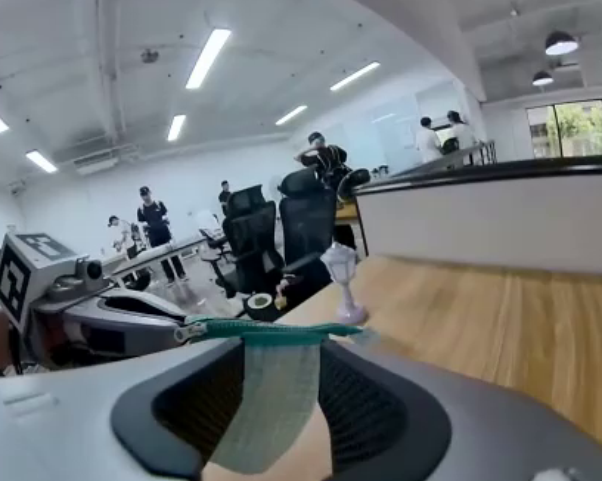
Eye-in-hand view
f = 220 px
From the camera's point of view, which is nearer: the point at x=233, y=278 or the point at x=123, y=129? the point at x=233, y=278
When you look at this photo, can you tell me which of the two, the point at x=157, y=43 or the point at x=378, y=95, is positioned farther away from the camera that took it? the point at x=378, y=95
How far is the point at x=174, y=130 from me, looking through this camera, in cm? roughly 390 cm
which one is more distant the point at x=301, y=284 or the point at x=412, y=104 the point at x=412, y=104
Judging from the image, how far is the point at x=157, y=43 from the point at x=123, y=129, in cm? roughly 248 cm
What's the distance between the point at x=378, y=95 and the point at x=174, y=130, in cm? roughly 486 cm
